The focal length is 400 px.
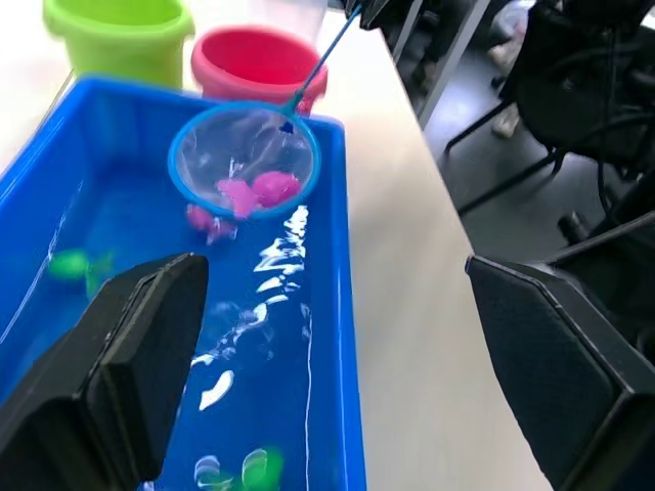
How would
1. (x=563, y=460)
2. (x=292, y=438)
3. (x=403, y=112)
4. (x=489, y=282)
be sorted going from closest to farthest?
(x=563, y=460) < (x=489, y=282) < (x=292, y=438) < (x=403, y=112)

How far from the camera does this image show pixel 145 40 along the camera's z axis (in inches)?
12.06

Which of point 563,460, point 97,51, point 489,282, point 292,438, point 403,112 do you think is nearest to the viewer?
point 563,460

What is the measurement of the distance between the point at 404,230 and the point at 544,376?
11.97 inches

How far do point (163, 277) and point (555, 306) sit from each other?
6.8 cm

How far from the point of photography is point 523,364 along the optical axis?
0.076 meters

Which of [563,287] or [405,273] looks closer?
[563,287]

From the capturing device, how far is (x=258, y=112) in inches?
8.08

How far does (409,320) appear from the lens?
11.60 inches

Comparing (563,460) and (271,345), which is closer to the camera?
(563,460)

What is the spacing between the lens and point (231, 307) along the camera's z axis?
250mm

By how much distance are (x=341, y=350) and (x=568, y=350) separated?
0.437 feet

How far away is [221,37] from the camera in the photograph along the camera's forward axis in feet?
1.077

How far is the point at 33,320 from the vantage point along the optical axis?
8.41 inches

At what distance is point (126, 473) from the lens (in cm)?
6.3

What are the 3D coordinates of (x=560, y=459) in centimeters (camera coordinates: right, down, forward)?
(3.8, 3.5, 6.6)

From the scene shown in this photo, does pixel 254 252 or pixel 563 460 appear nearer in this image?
pixel 563 460

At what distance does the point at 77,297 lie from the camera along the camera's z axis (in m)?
0.228

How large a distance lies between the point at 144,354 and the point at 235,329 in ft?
0.611

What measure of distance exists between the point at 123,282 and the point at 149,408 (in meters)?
0.022

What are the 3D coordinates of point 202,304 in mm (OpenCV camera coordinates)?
(-30, 13, 94)

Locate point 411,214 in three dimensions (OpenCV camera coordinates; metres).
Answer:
(0.080, -0.031, 0.388)

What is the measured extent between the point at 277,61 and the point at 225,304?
0.226 m
